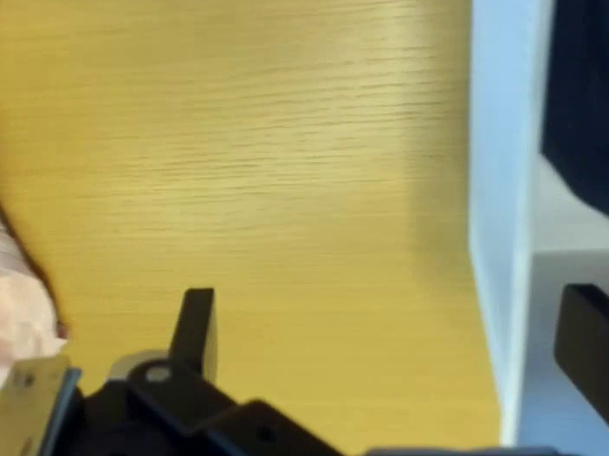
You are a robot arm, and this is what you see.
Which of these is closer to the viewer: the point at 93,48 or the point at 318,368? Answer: the point at 93,48
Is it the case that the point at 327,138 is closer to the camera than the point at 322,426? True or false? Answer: true
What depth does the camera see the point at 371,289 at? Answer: 46.3 cm
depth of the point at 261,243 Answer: 44.7 cm
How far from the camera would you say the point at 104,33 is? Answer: 36.8 cm
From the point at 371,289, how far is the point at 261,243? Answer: 8.7 cm
